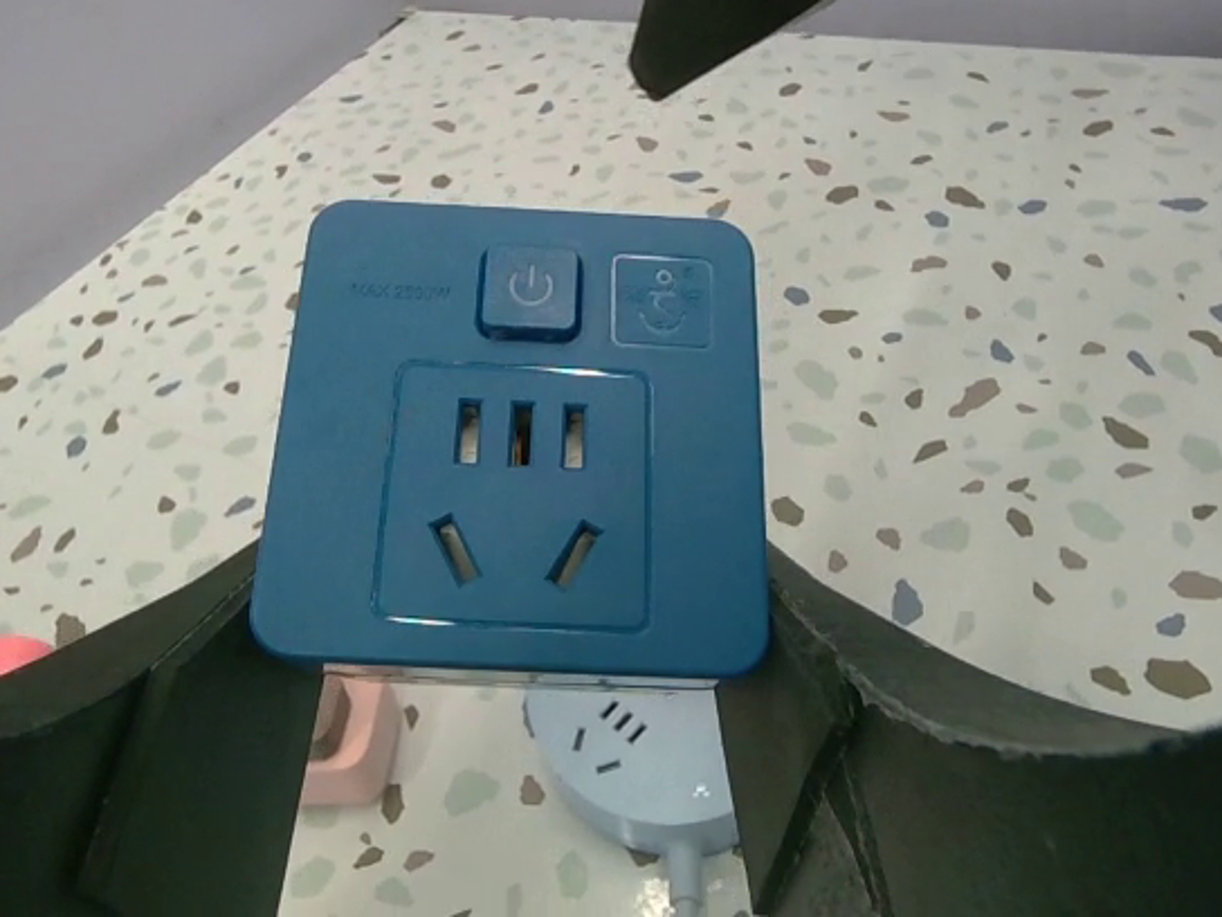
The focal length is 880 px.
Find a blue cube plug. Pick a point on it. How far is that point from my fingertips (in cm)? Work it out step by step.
Where the fingertips would meet: pixel (518, 529), depth ≈ 14.8 cm
Blue cube plug: pixel (515, 488), depth ≈ 10.1 cm
Forward = object depth - fingertip depth = 10.1 - 14.8 = -4.7 cm
Right of the fingertips ≈ 0.2 cm
Down from the fingertips ≈ -1.2 cm
Total distance = √(forward² + right² + down²) = √((-4.7)² + 0.2² + (-1.2)²) = 4.9 cm
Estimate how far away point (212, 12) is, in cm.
69.5
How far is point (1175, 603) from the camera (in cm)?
31.4
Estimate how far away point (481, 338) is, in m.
0.11
